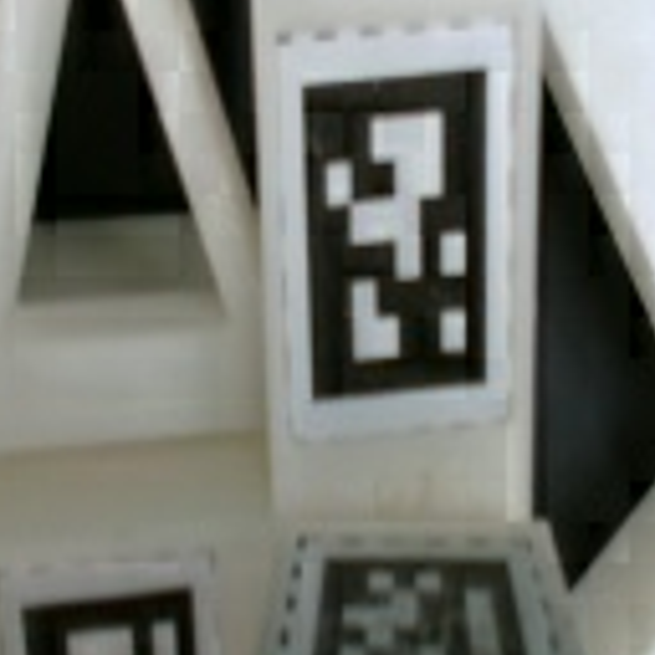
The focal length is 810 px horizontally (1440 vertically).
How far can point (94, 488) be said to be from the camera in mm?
98

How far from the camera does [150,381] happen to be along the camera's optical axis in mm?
101

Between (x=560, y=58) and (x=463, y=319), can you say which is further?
(x=560, y=58)

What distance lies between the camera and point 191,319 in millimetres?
101

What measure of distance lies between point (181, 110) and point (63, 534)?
3.1 cm

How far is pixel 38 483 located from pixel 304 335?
0.035m

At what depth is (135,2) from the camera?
0.309 ft

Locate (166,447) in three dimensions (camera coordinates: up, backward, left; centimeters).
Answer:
(-0.8, -10.1, 2.0)

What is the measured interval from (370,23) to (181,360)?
0.034m

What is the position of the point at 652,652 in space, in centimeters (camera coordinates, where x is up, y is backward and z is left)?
(-4.0, -17.4, -7.1)

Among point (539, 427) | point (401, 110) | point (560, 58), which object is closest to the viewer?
point (401, 110)

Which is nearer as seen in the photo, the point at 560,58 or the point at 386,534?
the point at 386,534

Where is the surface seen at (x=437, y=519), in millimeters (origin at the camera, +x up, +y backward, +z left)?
(-13, -95, -13)

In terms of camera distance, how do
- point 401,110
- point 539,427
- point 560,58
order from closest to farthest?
point 401,110 < point 560,58 < point 539,427

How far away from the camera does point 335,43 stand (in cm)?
8.6

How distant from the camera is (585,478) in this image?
19.9 centimetres

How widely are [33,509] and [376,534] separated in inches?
1.60

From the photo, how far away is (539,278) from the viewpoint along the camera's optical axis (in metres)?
0.190

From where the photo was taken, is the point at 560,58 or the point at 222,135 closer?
the point at 222,135

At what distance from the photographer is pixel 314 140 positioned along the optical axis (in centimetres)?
8.8

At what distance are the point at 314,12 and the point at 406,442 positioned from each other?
29 millimetres

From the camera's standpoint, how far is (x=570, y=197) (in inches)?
7.38
